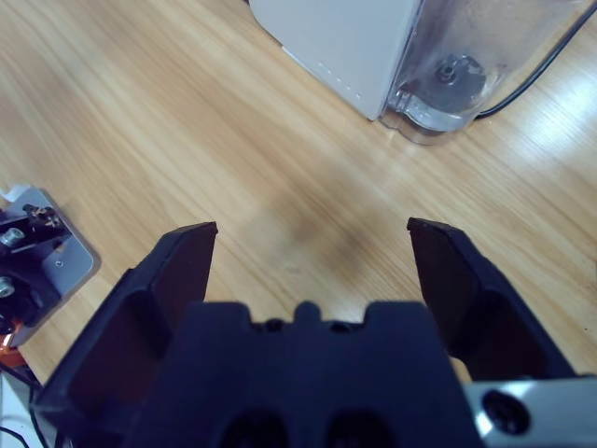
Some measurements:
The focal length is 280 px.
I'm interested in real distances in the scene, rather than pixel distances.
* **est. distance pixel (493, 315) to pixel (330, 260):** 17.0 centimeters
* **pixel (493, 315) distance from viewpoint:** 7.7 centimeters
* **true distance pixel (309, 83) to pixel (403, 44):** 11.8 centimeters
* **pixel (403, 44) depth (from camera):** 17.9 centimeters
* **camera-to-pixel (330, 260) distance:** 24.4 centimeters
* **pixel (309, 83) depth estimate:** 27.6 centimeters
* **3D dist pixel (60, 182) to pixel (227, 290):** 20.0 centimeters
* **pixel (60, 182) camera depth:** 26.6 centimeters
